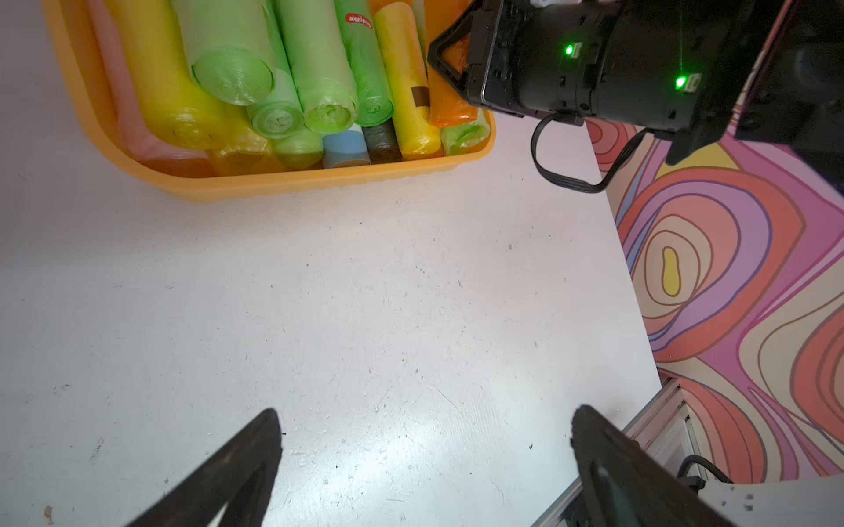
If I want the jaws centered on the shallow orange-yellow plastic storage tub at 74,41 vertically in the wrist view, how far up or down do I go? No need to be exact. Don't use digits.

twelve centimetres up

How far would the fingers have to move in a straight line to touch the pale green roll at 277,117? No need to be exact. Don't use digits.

twenty-three centimetres

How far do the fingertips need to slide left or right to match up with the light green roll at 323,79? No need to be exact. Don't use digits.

eight centimetres left

